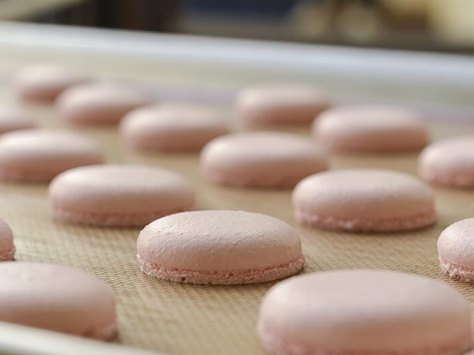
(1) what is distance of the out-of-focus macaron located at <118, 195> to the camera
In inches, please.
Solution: 15.8 inches
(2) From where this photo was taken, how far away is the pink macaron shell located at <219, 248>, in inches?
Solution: 13.8 inches
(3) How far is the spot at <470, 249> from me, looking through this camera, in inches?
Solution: 13.8 inches
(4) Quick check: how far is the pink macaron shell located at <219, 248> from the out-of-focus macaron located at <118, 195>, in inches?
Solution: 2.4 inches
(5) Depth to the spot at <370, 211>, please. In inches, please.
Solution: 15.6 inches
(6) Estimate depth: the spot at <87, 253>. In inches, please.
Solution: 14.9 inches
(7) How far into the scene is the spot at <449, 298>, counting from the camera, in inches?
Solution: 12.2 inches
